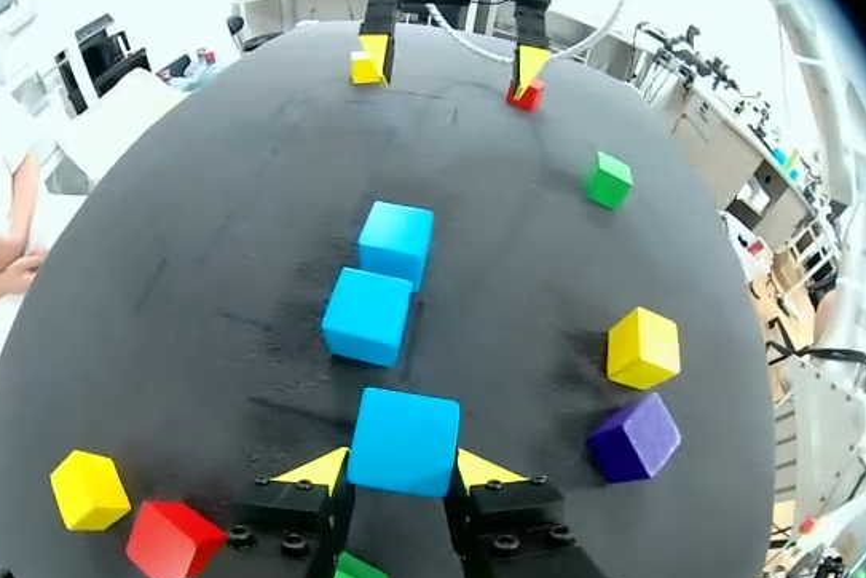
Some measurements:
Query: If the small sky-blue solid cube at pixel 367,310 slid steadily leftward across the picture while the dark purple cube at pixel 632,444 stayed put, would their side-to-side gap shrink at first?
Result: no
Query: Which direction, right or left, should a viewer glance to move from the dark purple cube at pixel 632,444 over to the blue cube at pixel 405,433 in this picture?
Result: left
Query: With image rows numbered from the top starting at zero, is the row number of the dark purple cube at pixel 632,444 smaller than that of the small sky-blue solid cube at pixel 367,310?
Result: no
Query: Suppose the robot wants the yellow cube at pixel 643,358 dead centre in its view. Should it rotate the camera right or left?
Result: right
